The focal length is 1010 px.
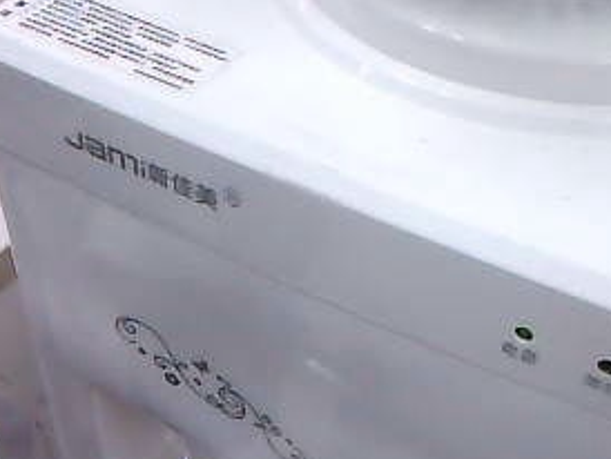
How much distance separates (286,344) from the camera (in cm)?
33.5

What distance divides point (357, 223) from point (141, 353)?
0.134 metres

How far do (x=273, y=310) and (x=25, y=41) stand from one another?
0.382ft

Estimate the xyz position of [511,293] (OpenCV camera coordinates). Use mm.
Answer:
(55, 17, 269)

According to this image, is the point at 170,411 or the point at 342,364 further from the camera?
the point at 170,411

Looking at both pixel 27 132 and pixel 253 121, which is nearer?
pixel 253 121

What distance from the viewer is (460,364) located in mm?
295

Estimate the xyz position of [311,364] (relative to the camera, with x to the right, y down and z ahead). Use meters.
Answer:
(0.002, 0.043, 0.334)

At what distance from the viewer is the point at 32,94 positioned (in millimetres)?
336

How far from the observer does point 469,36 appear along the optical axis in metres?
0.308

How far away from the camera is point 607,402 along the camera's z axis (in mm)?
272

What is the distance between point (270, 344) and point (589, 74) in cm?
13.4

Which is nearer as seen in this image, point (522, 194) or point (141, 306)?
point (522, 194)

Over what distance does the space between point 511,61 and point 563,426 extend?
109 mm

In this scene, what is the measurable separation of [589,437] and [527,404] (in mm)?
20

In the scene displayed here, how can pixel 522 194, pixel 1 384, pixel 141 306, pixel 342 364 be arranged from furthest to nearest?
pixel 1 384 > pixel 141 306 > pixel 342 364 > pixel 522 194

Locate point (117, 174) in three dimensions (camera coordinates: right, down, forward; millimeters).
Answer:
(-59, -18, 335)

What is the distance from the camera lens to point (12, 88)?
340 mm

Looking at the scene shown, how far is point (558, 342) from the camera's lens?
0.269 m

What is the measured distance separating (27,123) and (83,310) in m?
0.081

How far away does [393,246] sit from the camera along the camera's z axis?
283 millimetres

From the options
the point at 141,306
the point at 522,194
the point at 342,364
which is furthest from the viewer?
the point at 141,306

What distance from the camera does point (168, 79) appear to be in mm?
321
